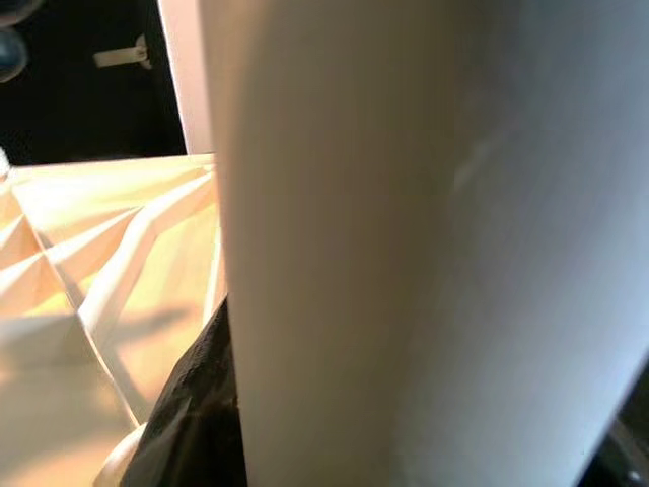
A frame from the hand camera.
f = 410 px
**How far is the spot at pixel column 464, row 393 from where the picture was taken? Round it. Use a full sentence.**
The estimated depth of the spot at pixel column 464, row 393 from the camera is 6 cm.

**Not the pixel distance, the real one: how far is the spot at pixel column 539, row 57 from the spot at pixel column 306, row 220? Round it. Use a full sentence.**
Taking depth into account, the spot at pixel column 539, row 57 and the spot at pixel column 306, row 220 are 3 cm apart.

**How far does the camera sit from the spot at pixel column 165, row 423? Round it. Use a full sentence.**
The image puts the spot at pixel column 165, row 423 at a depth of 6 cm.

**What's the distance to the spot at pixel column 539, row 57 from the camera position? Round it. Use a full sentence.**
The image puts the spot at pixel column 539, row 57 at a depth of 5 cm.

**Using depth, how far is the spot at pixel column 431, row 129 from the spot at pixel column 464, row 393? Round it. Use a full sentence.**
Measured in 3D, the distance from the spot at pixel column 431, row 129 to the spot at pixel column 464, row 393 is 4 cm.

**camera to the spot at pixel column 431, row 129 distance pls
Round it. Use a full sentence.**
From where the picture was taken, the spot at pixel column 431, row 129 is about 5 cm away.

